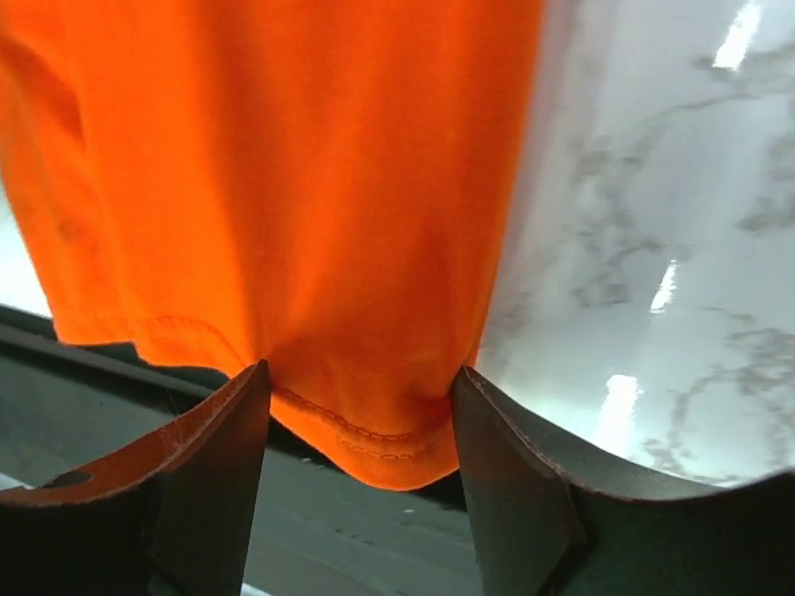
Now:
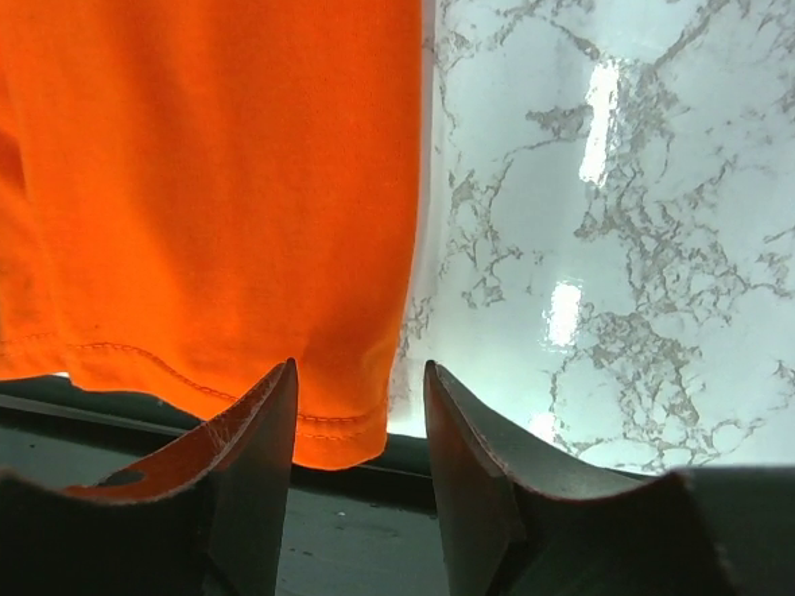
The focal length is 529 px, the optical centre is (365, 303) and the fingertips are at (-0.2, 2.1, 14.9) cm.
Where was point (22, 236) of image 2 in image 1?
[86, 197]
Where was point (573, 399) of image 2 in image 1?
[704, 427]
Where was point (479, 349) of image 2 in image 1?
[585, 357]
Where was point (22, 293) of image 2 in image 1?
[90, 258]
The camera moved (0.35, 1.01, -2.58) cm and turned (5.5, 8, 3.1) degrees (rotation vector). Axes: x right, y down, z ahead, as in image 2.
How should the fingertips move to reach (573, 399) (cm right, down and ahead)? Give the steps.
In image 1: (704, 427)
Lens distortion: small
Corrected for the turn = (704, 427) rotated by (-5.5, -8, -3.1) degrees = (622, 454)
Disparity in y = 454 - 399 = 55 px
Pixels from centre = 454 - 303 = 151 px
Depth = (focal length · move down - pixels from centre · move ahead) / disparity = (529 · 1.01 - 151 · (-2.58)) / 55 = (534.29 - (-389.58)) / 55 = 923.87 / 55 = 16.8 cm
Right of the camera = (x - centre x) · depth / focal length = (573 - 365) · 16.8 / 529 = 6.6 cm
Down from the camera = (y - centre y) · depth / focal length = (399 - 303) · 16.8 / 529 = 3.0 cm
Offset = (right, down, depth) - fingertips = (6.6, 3.0, 16.8) - (-0.2, 2.1, 14.9) = (6.8, 0.9, 1.9) cm
Between the fingers? no
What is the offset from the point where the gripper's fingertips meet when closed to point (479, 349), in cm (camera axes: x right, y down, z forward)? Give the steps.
In image 1: (585, 357)
Lens distortion: small
Corrected for the turn = (585, 357) rotated by (-5.5, -8, -3.1) degrees = (509, 396)
Disparity in y = 396 - 349 = 47 px
Pixels from centre = 396 - 303 = 93 px
Depth = (focal length · move down - pixels from centre · move ahead) / disparity = (529 · 1.01 - 93 · (-2.58)) / 47 = (534.29 - (-239.94)) / 47 = 774.23 / 47 = 16.5 cm
Right of the camera = (x - centre x) · depth / focal length = (479 - 365) · 16.5 / 529 = 3.6 cm
Down from the camera = (y - centre y) · depth / focal length = (349 - 303) · 16.5 / 529 = 1.4 cm
Offset = (right, down, depth) - fingertips = (3.6, 1.4, 16.5) - (-0.2, 2.1, 14.9) = (3.8, -0.7, 1.6) cm
Between the fingers? maybe
